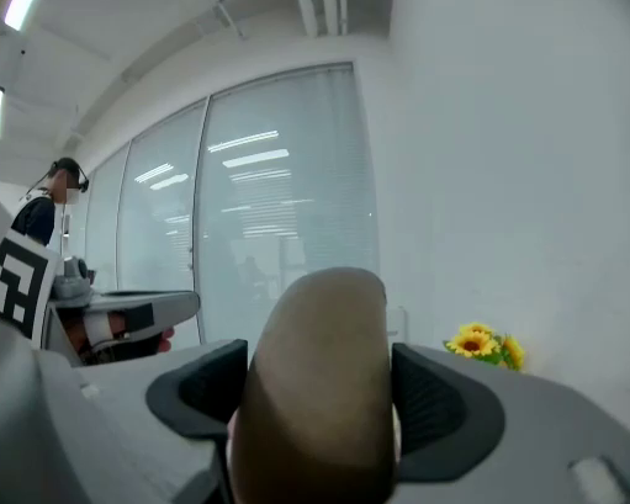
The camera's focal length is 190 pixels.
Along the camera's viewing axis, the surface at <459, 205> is 0.574 metres out.
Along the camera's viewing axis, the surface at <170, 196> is 1.105 metres out.
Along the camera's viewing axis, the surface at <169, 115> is 1.129 metres out.
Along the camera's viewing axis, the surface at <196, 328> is 1.024 metres out.
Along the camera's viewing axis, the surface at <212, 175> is 1.048 metres out.
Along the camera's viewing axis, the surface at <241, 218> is 0.999 metres out.
